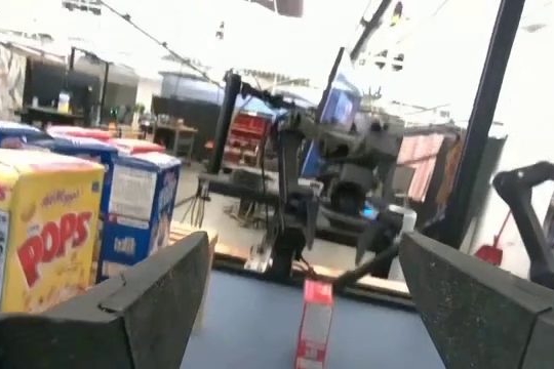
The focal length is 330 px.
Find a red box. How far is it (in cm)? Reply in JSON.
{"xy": [317, 301], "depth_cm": 46.1}
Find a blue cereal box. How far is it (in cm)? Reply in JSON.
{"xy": [146, 172], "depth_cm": 27.7}
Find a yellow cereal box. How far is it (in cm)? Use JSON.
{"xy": [21, 193], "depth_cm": 16.6}
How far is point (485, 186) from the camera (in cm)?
387.8
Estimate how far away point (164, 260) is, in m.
0.082
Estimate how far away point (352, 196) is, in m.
0.540
